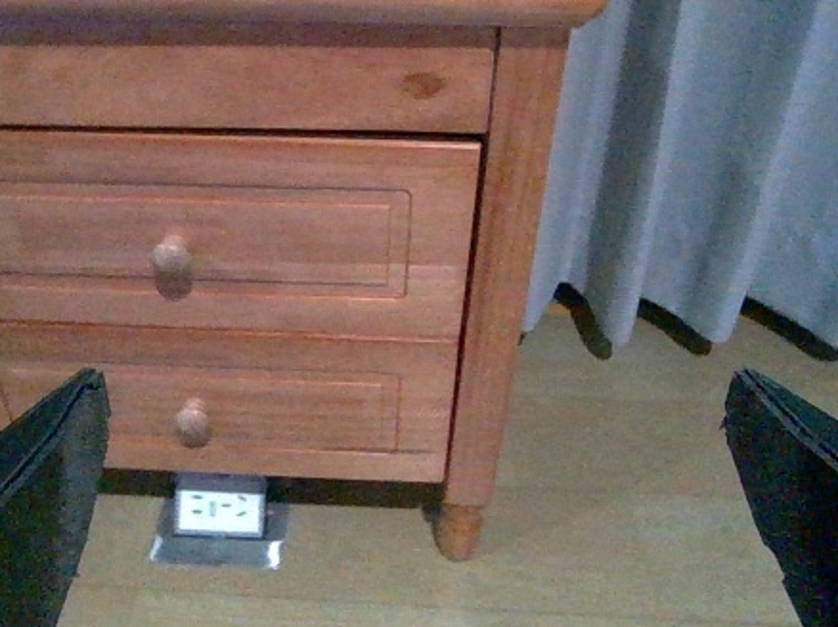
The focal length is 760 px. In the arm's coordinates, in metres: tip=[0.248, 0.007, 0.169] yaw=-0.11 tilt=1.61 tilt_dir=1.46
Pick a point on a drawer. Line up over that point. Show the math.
Drawer: at (175, 237)
Where the gripper would land: below the picture
Error right in the picture ~ -0.128 m
Error up in the picture ~ 0.355 m
Picture right, in the arm's axes = (cos(yaw), sin(yaw)) = (cos(-0.11), sin(-0.11)) = (0.994, -0.110)
Picture up, in the arm's axes = (-sin(yaw), cos(yaw)) = (0.110, 0.994)
Move = error right * picture right + error up * picture up = -0.128 * (0.994, -0.110) + 0.355 * (0.110, 0.994) = (-0.088, 0.367) m
New position = tip + move = (0.248, 0.007) + (-0.088, 0.367) = (0.160, 0.374) m
Distance to move = sqrt((-0.088)**2 + 0.367**2) = 0.377 m
Lined up to begin with (within 0.02 m)? 0.377 >= 0.02, so no
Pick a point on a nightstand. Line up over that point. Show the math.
Nightstand: at (486, 201)
Where the gripper would land: below the picture
Error right in the picture ~ 0.070 m
Error up in the picture ~ 0.342 m
Picture right, in the arm's axes = (cos(yaw), sin(yaw)) = (cos(-0.11), sin(-0.11)) = (0.994, -0.110)
Picture up, in the arm's axes = (-sin(yaw), cos(yaw)) = (0.110, 0.994)
Move = error right * picture right + error up * picture up = 0.070 * (0.994, -0.110) + 0.342 * (0.110, 0.994) = (0.107, 0.332) m
New position = tip + move = (0.248, 0.007) + (0.107, 0.332) = (0.355, 0.339) m
Distance to move = sqrt(0.107**2 + 0.332**2) = 0.349 m
Lined up to begin with (within 0.02 m)? 0.349 >= 0.02, so no
